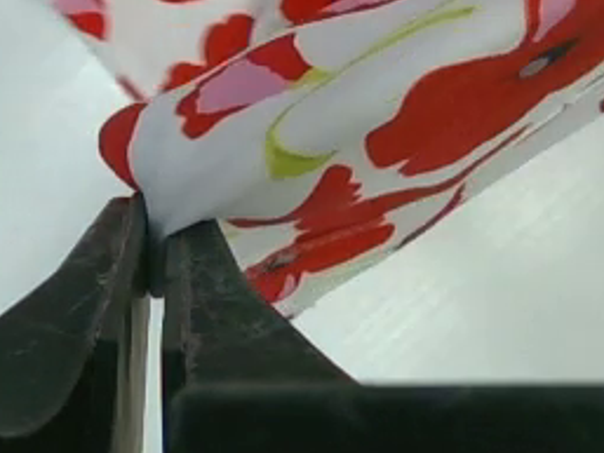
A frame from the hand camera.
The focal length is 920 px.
Query: Could you figure out which of point <22, 292> and point <231, 353> is farther away?
A. point <231, 353>
B. point <22, 292>
Result: B. point <22, 292>
Query: What's the camera's distance to point <15, 36>?
A. 17.7cm
B. 61.5cm
C. 33.0cm
Result: C. 33.0cm
Query: Depth check: is point <45, 350> in front of point <224, 17> from the camera's point of view?
A. No
B. Yes
Result: B. Yes
Query: How far away does point <3, 50> sit from the point where this was shot?
A. 17.3cm
B. 33.1cm
Result: B. 33.1cm
